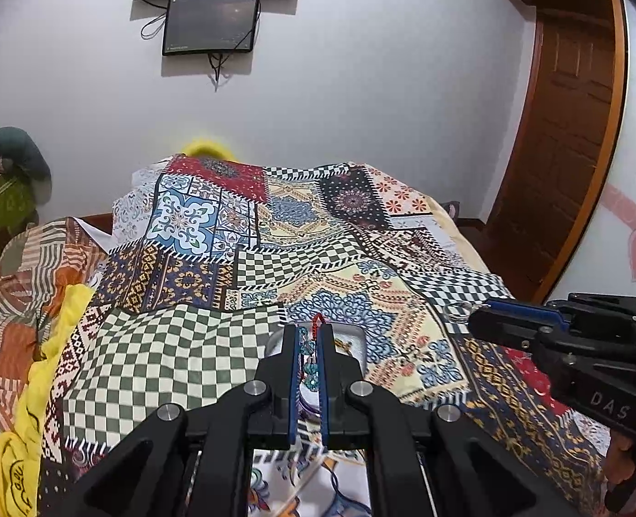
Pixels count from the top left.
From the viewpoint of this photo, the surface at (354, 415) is 2.9 inches away.
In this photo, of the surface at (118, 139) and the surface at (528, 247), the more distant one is the surface at (528, 247).
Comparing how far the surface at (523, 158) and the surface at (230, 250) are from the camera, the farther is the surface at (523, 158).
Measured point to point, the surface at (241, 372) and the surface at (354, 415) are 8.2 inches apart.
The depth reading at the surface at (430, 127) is 57.7 inches.
